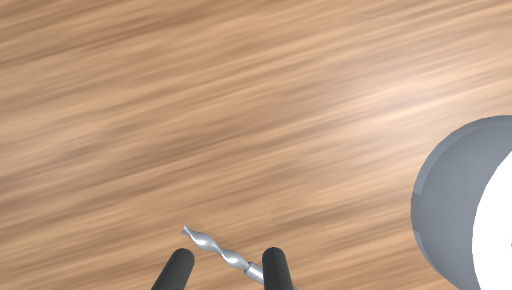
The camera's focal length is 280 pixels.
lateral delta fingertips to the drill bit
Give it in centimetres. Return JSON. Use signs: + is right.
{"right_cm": -0.4}
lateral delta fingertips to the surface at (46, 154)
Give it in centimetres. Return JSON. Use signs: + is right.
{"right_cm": -11.0}
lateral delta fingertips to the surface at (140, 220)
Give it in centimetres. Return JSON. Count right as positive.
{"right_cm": -5.6}
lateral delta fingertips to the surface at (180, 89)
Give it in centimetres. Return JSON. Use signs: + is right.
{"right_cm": -3.2}
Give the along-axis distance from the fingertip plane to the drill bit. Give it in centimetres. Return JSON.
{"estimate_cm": 4.5}
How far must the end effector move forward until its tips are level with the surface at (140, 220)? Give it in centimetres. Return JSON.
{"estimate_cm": 5.1}
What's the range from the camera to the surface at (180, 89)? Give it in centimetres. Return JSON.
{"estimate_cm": 16.5}
